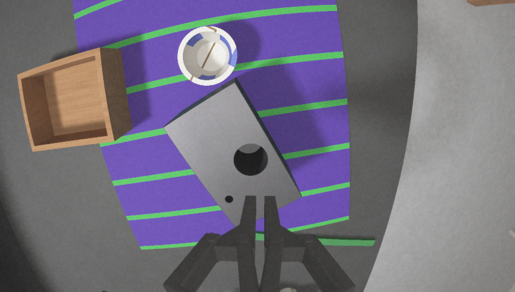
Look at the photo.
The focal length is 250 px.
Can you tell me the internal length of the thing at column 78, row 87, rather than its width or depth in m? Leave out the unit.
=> 0.113
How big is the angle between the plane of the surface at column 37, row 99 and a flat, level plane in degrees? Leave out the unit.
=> 90
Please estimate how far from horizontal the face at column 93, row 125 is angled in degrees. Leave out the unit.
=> 0
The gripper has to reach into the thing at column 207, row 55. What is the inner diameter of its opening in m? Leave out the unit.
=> 0.045
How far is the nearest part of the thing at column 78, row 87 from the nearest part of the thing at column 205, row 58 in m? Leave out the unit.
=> 0.074
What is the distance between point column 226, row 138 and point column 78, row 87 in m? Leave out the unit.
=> 0.199
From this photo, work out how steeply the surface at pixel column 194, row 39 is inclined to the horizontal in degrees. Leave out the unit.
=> 80
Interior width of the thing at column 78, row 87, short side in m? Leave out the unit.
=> 0.079
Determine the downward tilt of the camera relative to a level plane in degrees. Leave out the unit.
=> 71
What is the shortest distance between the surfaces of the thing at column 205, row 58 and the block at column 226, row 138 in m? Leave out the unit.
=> 0.005
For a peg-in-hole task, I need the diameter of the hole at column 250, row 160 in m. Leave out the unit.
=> 0.029
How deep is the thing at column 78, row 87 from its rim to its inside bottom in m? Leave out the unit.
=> 0.042
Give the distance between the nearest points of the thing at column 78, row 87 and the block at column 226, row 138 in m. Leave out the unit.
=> 0.063
